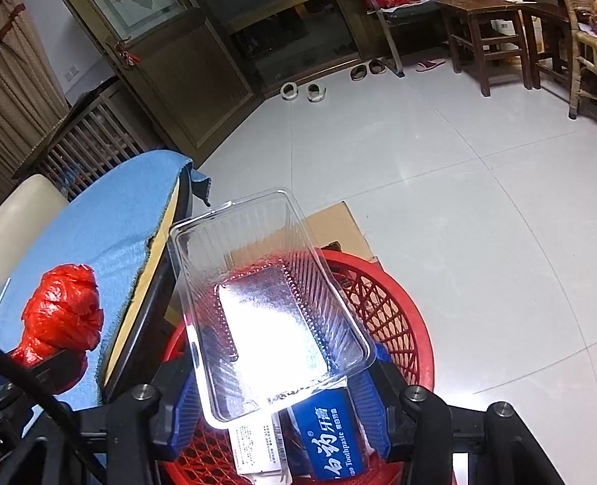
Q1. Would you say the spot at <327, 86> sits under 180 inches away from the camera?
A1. Yes

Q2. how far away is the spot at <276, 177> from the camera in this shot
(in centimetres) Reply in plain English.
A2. The spot at <276, 177> sits 155 centimetres from the camera.

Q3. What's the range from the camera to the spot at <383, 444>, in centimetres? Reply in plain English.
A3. The camera sees the spot at <383, 444> at a depth of 7 centimetres.

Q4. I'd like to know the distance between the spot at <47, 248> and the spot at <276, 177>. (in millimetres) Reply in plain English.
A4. Straight-line distance, the spot at <47, 248> to the spot at <276, 177>: 1141 millimetres.

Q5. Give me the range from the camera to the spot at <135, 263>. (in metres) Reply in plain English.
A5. The depth of the spot at <135, 263> is 0.32 metres.

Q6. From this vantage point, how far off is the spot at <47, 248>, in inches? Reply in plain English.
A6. Measured from the camera, the spot at <47, 248> is 23 inches away.

